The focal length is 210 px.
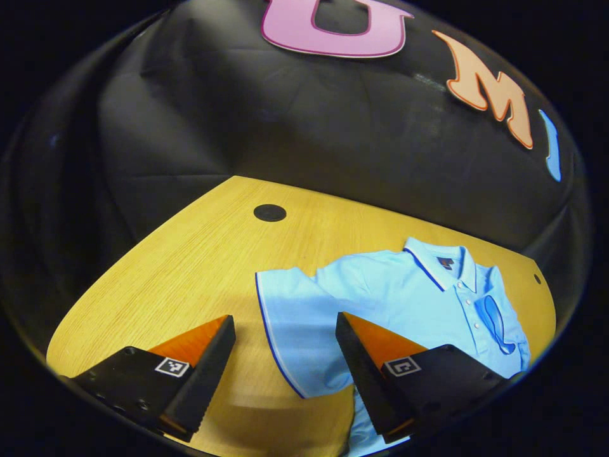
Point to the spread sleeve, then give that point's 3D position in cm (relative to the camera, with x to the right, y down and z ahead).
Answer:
[288,317], at (-1.3, 9.0, 16.4)

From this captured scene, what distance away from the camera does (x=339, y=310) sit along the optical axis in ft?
0.596

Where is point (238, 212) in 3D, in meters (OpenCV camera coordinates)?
(-0.110, -0.031, 0.326)

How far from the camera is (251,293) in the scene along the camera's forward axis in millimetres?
187

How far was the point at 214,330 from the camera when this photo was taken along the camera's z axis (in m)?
0.106

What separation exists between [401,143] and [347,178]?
13.9cm

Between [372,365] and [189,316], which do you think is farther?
[189,316]

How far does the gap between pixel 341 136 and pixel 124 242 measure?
0.695 m

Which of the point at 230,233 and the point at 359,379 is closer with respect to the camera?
the point at 359,379

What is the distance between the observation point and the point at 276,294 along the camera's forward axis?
18.5 centimetres

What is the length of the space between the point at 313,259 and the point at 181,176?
1.285 feet

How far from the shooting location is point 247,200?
0.363 metres

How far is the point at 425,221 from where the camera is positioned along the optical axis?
1.380 ft

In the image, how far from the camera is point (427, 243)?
1.115 ft

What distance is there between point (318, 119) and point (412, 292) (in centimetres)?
35.1

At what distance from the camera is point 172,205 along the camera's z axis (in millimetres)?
452

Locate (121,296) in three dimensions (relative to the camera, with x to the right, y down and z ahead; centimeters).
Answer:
(-18.8, 8.0, 13.4)

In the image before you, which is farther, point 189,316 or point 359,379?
point 189,316
